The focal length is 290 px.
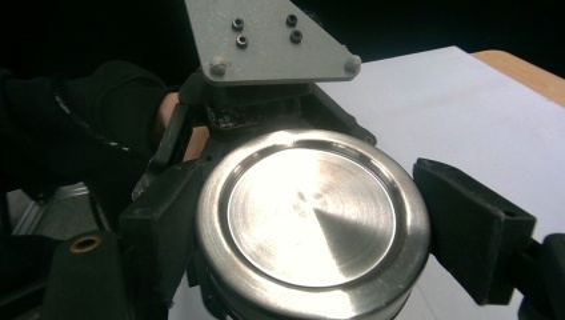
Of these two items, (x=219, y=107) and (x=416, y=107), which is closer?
(x=219, y=107)

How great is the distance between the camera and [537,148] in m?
0.328

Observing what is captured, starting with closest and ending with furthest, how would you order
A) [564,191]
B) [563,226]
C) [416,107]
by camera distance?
[563,226] < [564,191] < [416,107]

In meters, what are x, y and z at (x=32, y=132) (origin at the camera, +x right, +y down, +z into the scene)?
(-0.225, -0.025, 0.260)

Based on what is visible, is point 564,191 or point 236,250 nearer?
point 236,250

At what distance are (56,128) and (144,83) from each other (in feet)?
0.306

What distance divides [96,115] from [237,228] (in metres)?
0.225

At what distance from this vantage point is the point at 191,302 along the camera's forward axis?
9.46 inches

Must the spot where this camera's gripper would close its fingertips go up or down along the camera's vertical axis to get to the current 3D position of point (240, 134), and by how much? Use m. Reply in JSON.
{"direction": "up", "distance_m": 0.022}

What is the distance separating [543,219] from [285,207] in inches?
11.84

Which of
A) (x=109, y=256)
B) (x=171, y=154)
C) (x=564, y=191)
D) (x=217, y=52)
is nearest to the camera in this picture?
(x=109, y=256)

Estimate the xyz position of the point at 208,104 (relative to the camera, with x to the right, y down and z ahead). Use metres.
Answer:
(-0.036, -0.028, 0.145)

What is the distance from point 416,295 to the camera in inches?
8.84

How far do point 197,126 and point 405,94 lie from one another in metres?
0.368

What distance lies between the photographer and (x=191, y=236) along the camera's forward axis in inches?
3.20

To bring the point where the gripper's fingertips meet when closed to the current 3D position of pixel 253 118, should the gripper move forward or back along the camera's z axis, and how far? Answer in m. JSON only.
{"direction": "forward", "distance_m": 0.036}

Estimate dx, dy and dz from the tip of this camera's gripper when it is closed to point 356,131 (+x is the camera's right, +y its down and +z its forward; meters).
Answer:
(0.034, -0.025, 0.053)

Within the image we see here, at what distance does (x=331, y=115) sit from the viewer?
0.532ft

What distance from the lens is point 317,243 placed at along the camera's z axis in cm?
7.4

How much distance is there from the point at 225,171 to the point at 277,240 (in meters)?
0.027

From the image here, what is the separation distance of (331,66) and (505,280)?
0.089m

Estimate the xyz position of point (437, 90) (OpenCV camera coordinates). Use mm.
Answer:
(235, -106, 431)

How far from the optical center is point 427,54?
0.516m

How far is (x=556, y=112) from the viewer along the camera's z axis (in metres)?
0.372

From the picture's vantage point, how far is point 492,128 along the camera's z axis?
1.182 feet

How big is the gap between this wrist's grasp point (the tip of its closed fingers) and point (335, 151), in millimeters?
25

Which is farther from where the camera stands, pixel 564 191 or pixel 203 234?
pixel 564 191
